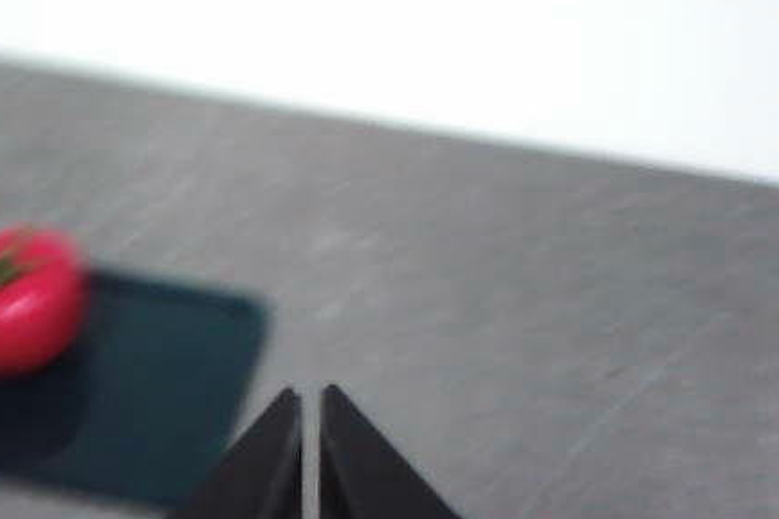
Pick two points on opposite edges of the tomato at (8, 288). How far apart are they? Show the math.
Real size ≈ 8.5 cm
Edges: (8, 229), (8, 375)
Size in pixels = 375 − 229 = 146 px
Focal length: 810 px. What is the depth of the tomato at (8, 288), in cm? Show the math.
Depth = focal length × real size / size in pixels = 810 × 8.5 / 146 = 47.2 cm
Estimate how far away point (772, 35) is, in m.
0.671
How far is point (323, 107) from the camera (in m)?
0.781
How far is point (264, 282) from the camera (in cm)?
56.1
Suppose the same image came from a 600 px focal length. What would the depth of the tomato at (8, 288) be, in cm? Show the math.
Depth = focal length × real size / size in pixels = 600 × 8.5 / 146 = 34.9 cm
